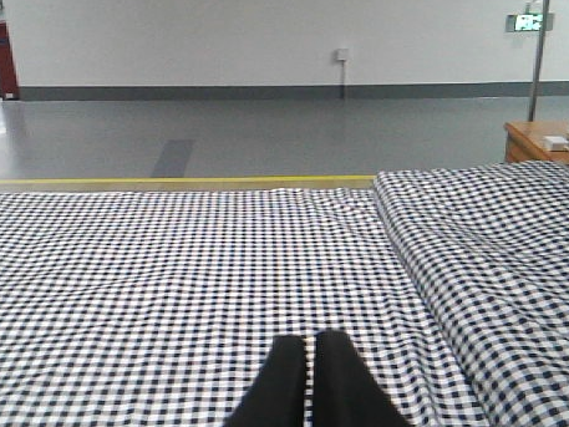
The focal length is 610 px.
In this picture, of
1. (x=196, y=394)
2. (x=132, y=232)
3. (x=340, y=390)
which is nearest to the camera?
(x=340, y=390)

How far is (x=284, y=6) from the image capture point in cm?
452.8

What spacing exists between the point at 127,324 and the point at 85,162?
2.66 meters

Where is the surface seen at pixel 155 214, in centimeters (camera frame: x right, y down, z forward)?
(-28.6, 0.4, 137.8)

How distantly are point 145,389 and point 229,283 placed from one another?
29.8cm

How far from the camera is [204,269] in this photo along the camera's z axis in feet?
3.70

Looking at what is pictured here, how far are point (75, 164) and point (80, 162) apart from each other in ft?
0.16

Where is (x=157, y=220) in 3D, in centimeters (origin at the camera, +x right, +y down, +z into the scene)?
(-27.4, 1.7, 134.6)

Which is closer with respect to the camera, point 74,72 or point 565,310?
point 565,310

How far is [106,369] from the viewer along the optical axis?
0.86 m

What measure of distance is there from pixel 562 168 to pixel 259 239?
70.8cm

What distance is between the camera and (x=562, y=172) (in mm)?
1340

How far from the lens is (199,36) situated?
4.60m

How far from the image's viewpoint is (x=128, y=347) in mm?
904

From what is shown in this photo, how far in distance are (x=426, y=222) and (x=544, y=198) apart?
0.25 metres

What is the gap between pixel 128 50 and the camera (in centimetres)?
463.5

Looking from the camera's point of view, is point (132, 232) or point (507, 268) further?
point (132, 232)

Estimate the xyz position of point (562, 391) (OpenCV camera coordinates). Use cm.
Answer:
(30.9, 19.9, 67.8)

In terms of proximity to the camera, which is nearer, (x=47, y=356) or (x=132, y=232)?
(x=47, y=356)

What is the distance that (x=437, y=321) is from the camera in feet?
3.07

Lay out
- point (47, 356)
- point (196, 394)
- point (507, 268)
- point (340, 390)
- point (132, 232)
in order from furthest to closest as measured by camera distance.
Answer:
point (132, 232), point (507, 268), point (47, 356), point (196, 394), point (340, 390)

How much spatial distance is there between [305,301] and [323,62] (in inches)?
153.88

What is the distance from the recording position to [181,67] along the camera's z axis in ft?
15.38
